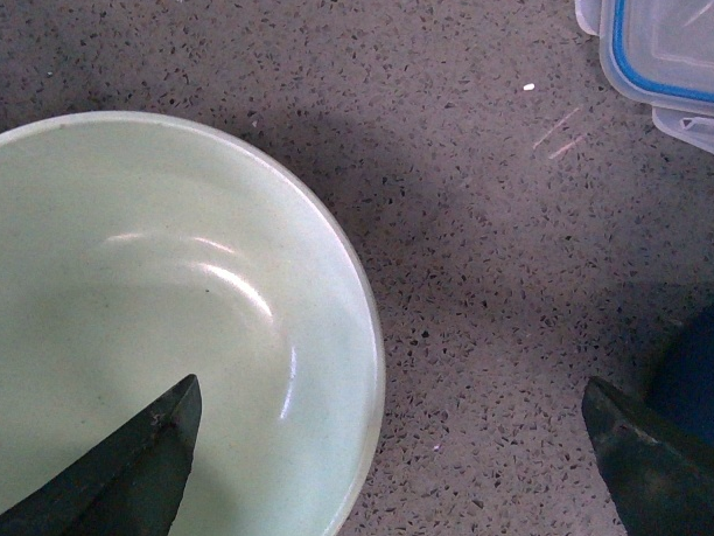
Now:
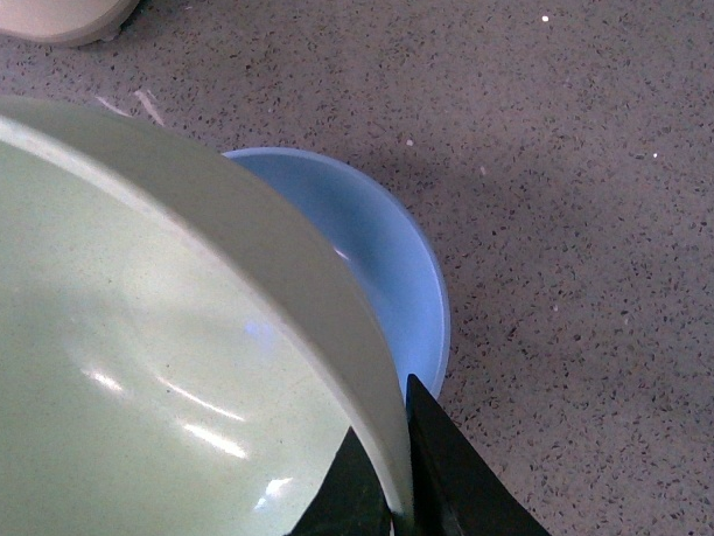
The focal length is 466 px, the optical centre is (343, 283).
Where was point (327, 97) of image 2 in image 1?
out of view
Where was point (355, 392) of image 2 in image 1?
moved
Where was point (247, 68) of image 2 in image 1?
out of view
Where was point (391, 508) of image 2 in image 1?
on the gripper
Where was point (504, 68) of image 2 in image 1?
out of view
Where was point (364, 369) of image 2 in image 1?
moved
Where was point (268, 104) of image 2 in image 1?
out of view
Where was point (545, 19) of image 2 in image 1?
out of view
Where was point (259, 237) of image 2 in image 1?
moved
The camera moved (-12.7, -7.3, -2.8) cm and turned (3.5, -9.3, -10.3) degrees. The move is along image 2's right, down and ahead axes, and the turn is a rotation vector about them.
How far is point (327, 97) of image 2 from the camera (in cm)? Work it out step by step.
In image 1: out of view, so can't triangulate
Depth by eye ≈ 23.9 cm
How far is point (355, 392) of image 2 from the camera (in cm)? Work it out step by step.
In image 1: it moved, so can't triangulate
Depth by eye ≈ 6.4 cm
